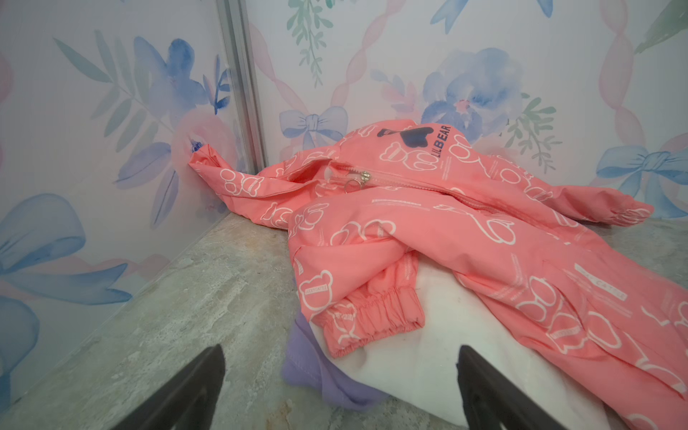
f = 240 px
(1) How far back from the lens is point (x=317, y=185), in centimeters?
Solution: 30 centimeters
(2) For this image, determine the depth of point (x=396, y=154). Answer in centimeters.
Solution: 30 centimeters
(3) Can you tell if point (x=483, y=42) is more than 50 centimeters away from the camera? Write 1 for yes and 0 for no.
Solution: 0
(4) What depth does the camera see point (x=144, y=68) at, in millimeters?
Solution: 294 millimeters
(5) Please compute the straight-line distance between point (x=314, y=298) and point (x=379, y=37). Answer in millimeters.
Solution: 399 millimeters
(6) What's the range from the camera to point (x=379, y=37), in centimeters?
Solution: 39 centimeters
